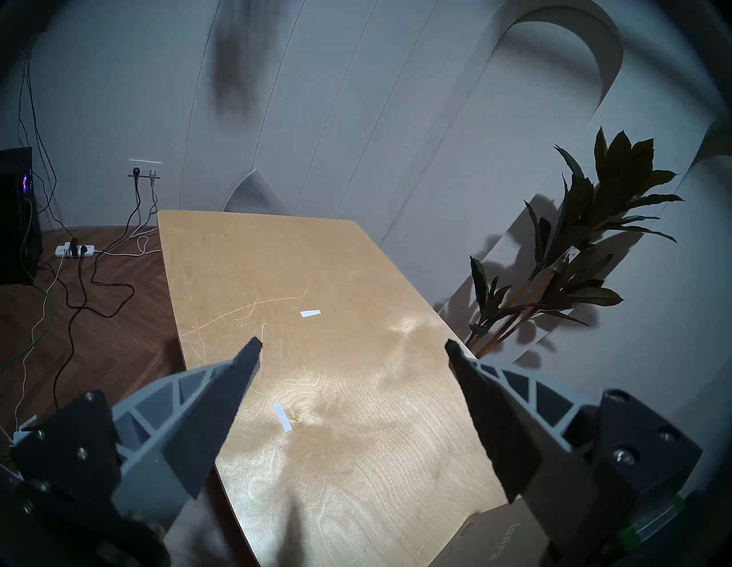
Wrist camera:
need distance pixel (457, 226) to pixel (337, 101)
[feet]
3.6 ft
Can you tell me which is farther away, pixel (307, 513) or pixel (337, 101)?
pixel (337, 101)
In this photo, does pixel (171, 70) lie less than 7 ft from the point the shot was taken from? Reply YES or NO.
YES
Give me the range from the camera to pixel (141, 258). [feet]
4.4 ft
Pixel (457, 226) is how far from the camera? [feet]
5.8 ft
